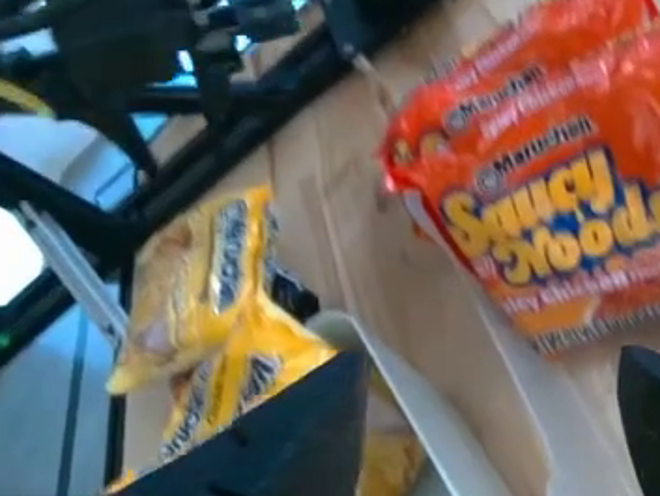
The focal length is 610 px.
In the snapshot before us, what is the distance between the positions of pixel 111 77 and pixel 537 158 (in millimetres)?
213

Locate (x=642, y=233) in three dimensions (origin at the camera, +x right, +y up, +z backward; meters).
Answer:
(0.118, 0.006, -0.214)

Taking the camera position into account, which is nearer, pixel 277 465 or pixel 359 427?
pixel 277 465

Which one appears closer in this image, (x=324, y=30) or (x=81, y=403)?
(x=324, y=30)

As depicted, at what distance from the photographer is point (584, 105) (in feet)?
0.675

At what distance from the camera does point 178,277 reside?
0.323 m

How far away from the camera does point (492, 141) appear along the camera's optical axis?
22.2cm

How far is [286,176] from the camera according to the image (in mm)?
535

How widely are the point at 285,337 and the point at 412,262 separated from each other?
0.136 meters

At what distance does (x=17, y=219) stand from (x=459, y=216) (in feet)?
1.631

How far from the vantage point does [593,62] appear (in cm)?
20.3

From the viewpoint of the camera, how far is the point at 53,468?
2412 mm

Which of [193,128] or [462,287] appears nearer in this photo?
[462,287]

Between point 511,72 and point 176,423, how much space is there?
8.74 inches

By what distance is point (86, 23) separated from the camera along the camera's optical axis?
0.302 m

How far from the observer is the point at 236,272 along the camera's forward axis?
29.1cm

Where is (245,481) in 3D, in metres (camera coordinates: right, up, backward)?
(-0.008, -0.024, -0.063)

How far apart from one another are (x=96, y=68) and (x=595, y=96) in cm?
23.2

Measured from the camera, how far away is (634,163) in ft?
0.675

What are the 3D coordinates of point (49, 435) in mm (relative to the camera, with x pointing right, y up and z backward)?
(-1081, -737, -2565)

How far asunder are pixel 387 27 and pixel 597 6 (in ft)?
1.023

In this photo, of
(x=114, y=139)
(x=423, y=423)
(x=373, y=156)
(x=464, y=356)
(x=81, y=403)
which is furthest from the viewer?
(x=81, y=403)

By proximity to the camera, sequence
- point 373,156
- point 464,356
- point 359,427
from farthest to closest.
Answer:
point 373,156
point 464,356
point 359,427
